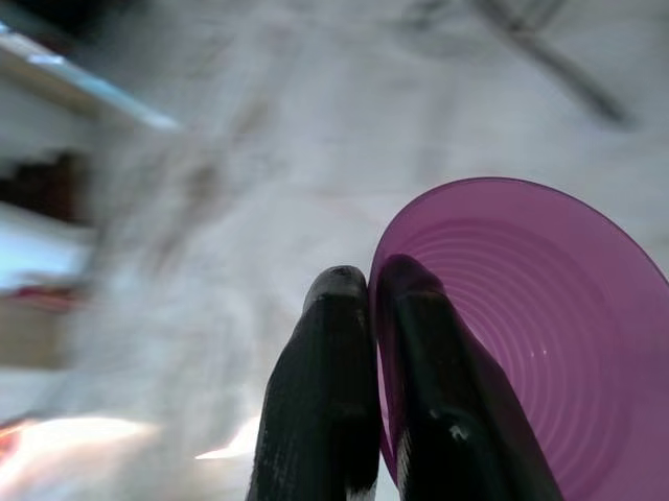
> Answer this for the image: the surface at (402, 213) closer to the camera than the surface at (568, 160)?
Yes.
> Is the separation between the purple bowl @ (533, 334) and the camera under 180 millimeters?
Yes.
> The purple bowl @ (533, 334) from the surface at (590, 149), distance? Tell me briefly.
Somewhere around 805 millimeters.
> Which is more close to camera, the surface at (427, 276) or the surface at (590, 149)? Answer in a sentence.
The surface at (427, 276) sits closer.
> I want to know how far the surface at (392, 437) is from the camera. Tell me briefly.
Depth: 69 millimeters.
> How far back from the lens is the surface at (593, 357)? Tell me briefly.
Close to 128 millimeters.
> Where along the depth axis is the surface at (561, 397), counting from the camera? Tell me briefly.
Estimated at 127 millimeters.
